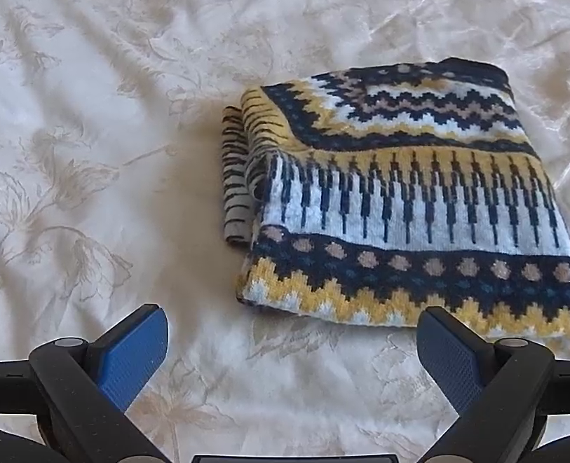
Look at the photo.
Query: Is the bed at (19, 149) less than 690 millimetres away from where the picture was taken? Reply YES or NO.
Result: YES
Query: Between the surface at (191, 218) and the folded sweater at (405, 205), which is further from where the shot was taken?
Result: surface at (191, 218)
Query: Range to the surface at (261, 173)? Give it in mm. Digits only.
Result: 303
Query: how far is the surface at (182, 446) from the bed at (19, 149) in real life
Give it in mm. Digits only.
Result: 294
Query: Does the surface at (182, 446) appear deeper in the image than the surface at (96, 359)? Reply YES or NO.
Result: YES
